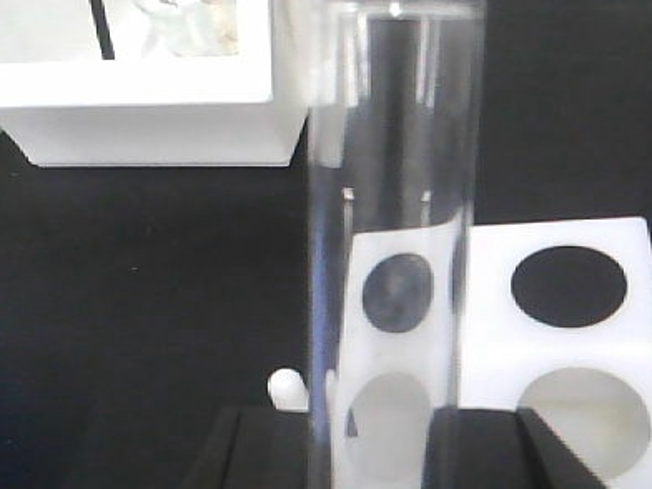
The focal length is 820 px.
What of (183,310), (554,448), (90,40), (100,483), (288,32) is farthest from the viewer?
(90,40)

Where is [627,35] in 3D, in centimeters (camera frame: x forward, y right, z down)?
(35.6, 13.2, -9.2)

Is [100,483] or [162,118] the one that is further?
[162,118]

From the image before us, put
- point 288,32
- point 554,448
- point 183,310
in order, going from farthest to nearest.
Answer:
point 288,32, point 183,310, point 554,448

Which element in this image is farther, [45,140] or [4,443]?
[45,140]

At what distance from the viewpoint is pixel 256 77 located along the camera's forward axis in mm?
299

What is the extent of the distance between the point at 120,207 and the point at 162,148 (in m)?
0.031

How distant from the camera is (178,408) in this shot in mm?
273

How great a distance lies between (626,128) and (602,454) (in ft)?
0.465

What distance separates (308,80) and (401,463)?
0.946 ft

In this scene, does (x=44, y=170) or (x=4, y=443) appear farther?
(x=44, y=170)

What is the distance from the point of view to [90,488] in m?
0.260

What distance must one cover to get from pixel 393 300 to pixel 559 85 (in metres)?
0.274

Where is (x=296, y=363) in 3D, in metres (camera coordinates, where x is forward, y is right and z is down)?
(0.276, -0.009, 0.040)

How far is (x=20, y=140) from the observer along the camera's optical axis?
37.3cm

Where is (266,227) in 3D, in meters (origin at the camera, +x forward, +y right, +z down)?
(0.323, -0.023, -0.007)

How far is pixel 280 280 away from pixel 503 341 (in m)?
0.085

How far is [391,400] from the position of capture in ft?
0.319

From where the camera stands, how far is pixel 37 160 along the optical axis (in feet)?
1.244

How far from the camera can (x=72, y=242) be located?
339 mm

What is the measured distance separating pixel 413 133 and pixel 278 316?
0.692 ft

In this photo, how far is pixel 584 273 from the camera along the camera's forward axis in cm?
27.4

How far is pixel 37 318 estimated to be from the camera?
1.025ft
